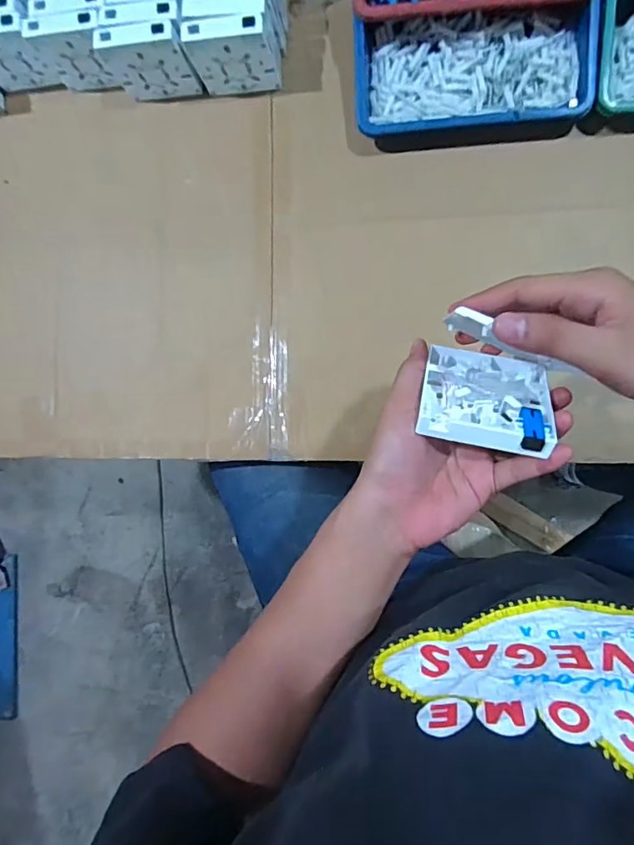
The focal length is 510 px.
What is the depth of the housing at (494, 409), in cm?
35.1
